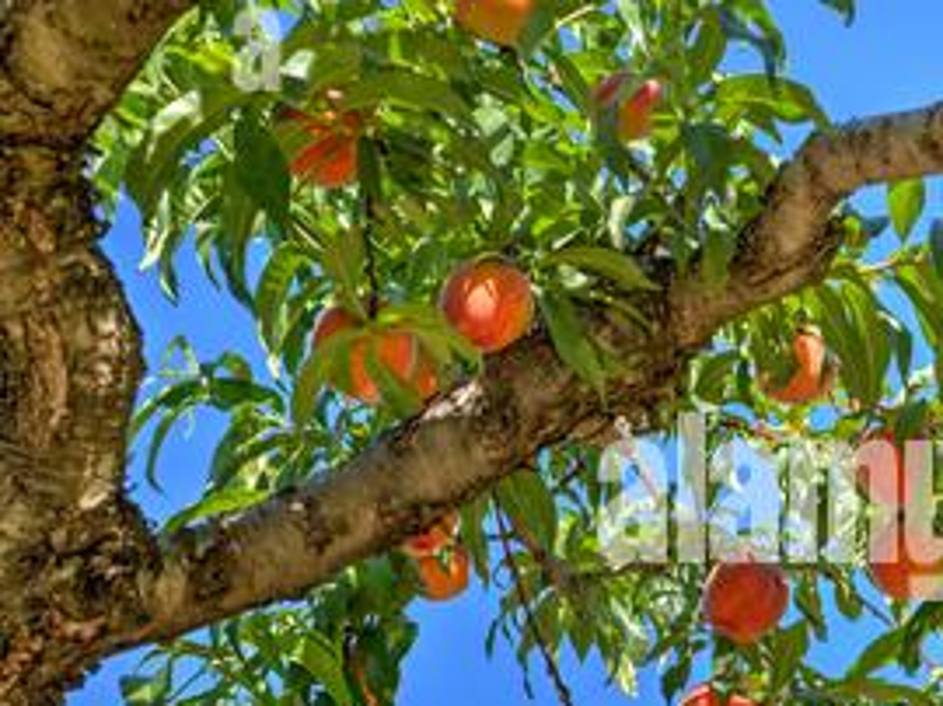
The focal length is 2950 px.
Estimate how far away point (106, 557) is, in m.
1.71
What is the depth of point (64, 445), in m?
1.68
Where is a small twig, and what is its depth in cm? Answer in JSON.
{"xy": [546, 651], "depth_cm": 199.8}
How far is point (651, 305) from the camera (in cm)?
183.9
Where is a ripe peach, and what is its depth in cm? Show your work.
Pixel: (385, 351)
Edges: (319, 326), (434, 386)
Size in the image = √((434 − 319)² + (386 − 326)²) = 130 px
True size ≈ 8.3 cm
Depth = focal length × true size / size in the image = 2950 × 8.3 / 130 = 188.3 cm
